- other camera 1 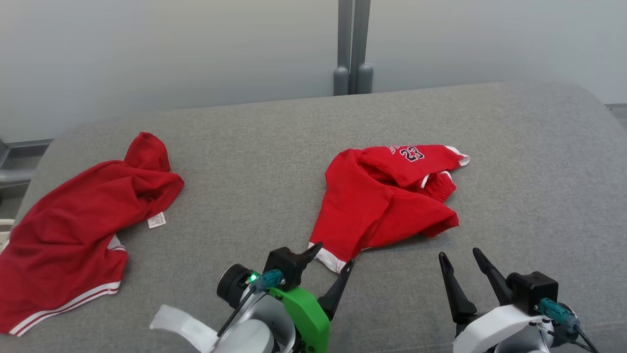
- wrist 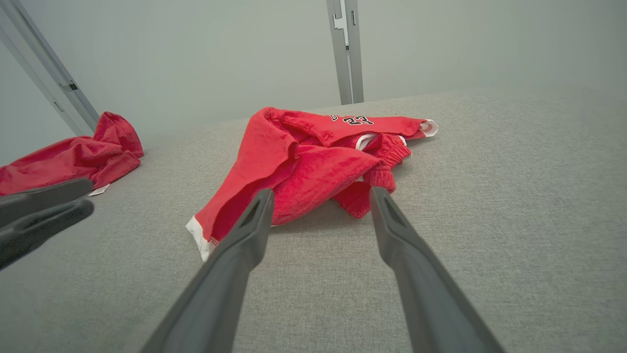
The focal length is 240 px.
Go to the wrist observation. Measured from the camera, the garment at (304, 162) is 23.5 cm away.
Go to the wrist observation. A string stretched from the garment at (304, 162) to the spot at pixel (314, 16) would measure 60.2 cm.
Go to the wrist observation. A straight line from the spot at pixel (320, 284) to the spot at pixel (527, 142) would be 29.6 cm long.
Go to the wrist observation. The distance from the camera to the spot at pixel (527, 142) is 28.2 cm.
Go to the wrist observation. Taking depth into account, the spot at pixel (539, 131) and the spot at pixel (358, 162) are 27.5 cm apart.
